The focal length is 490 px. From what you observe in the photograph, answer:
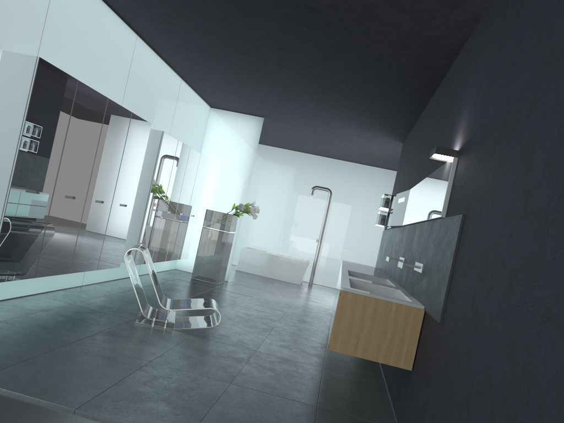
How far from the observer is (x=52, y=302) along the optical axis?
5.87 metres

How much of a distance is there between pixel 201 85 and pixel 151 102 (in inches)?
59.1

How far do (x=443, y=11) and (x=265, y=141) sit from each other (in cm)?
987

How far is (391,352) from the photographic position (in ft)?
13.7

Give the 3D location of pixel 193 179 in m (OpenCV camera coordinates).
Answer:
(-1.78, -0.85, 9.81)

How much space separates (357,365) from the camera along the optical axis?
19.9ft

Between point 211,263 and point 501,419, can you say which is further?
point 211,263

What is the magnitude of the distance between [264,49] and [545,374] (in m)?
5.79

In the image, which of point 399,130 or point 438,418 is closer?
point 438,418

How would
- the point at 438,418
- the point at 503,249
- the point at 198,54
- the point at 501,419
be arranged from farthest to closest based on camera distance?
the point at 198,54, the point at 438,418, the point at 503,249, the point at 501,419

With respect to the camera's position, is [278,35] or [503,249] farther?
[278,35]

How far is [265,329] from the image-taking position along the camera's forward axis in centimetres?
698

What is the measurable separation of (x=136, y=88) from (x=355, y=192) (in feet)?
27.3

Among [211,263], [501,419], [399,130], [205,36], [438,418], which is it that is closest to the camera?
[501,419]

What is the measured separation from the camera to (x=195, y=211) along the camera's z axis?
34.1ft

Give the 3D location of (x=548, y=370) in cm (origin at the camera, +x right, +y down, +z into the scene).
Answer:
(96, 53, 175)

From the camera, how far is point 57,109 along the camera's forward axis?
200 inches

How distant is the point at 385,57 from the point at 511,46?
2.87 meters

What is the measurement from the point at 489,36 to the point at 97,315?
16.3ft

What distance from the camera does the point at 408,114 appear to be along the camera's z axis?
27.1ft

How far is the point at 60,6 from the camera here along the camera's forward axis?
17.7 feet

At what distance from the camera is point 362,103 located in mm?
8217

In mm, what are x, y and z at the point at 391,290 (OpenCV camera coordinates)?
(1205, 754, 5382)
